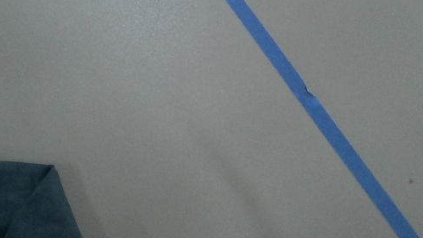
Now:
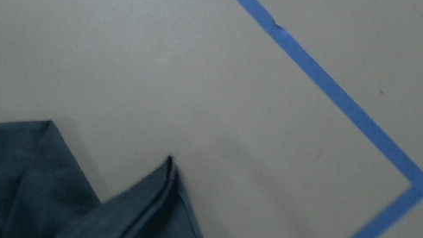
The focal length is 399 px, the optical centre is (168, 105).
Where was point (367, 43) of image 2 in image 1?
[402, 125]
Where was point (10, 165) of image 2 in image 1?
[0, 213]
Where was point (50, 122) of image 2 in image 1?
[51, 167]
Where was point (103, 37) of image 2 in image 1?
[119, 78]
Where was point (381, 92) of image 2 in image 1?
[412, 181]
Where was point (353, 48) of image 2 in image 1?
[387, 129]
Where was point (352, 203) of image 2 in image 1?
out of view
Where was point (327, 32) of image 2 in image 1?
[361, 107]
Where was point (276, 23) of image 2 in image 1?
[308, 90]
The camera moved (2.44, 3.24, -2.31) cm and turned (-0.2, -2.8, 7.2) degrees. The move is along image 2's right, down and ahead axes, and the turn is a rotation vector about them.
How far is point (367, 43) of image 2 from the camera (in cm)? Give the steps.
Same point in image 1: (402, 125)
Lens distortion: small
Without the rotation = (402, 125) rotated by (0.2, 2.8, -7.2) degrees = (430, 93)
Disparity in x = 430 − 367 = 63 px
Pixels from centre = 430 − 168 = 262 px
Depth = (focal length × move right − pixels from centre × move ahead) ÷ disparity = (399 × 2.44 − 262 × (-2.31)) ÷ 63 = (973.56 − (-605.22)) ÷ 63 = 1578.78 ÷ 63 = 25.1 cm
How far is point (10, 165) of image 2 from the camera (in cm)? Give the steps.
Same point in image 1: (0, 213)
Lens distortion: small
Without the rotation = (0, 213) rotated by (0.2, 2.8, -7.2) degrees = (37, 228)
Disparity in y = 228 − 165 = 63 px
Pixels from centre = 228 − 105 = 123 px
Depth = (focal length × move down − pixels from centre × move ahead) ÷ disparity = (399 × 3.24 − 123 × (-2.31)) ÷ 63 = (1292.76 − (-284.13)) ÷ 63 = 1576.89 ÷ 63 = 25.0 cm
